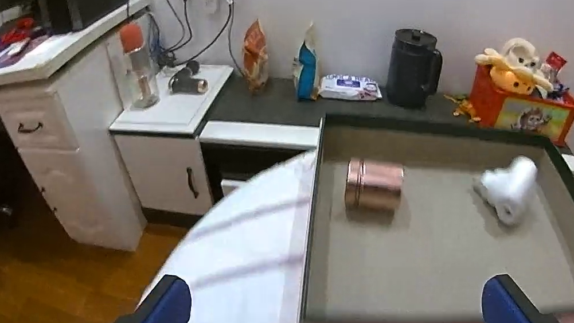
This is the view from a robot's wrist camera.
Question: hey, in this photo is the striped cloth at column 239, row 258 on the left or right side of the tin at column 374, row 186?
Answer: Left

Question: left or right: which way does the white bottle at column 507, row 189 go to reach the tin at column 374, row 186?
Answer: Left

Question: Given a 30 millimetres finger opening, is the tin at column 374, row 186 narrow enough?
Answer: No

Question: On screen, is the tin at column 374, row 186 positioned down or up compared with the striped cloth at column 239, row 258?
Answer: Up

Question: Answer down or up: on screen, which way is the white bottle at column 507, row 189 from the striped cloth at column 239, row 258?
Answer: Up

